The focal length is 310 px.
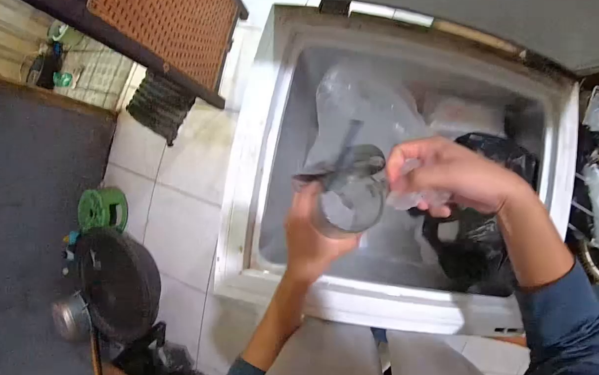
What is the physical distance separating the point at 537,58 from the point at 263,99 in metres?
0.450

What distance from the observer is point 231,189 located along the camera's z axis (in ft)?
1.435

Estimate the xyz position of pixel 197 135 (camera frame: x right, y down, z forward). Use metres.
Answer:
(-0.479, -0.242, 1.339)

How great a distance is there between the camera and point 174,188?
1.379m

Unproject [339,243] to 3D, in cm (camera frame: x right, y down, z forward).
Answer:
(4.9, 6.9, 37.0)

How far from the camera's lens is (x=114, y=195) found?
138.6 cm

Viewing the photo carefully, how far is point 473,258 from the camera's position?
44.1 centimetres

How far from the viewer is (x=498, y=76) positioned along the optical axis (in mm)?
397

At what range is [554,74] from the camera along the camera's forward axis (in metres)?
0.355

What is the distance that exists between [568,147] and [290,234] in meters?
0.470

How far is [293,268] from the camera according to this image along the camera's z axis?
37.4 cm

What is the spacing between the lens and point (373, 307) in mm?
397

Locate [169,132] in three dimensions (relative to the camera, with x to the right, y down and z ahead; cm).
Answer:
(-64.4, -27.0, 137.4)

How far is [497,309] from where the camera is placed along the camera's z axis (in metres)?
0.376

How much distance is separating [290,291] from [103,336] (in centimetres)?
144.5

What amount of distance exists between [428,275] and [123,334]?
1.450 m
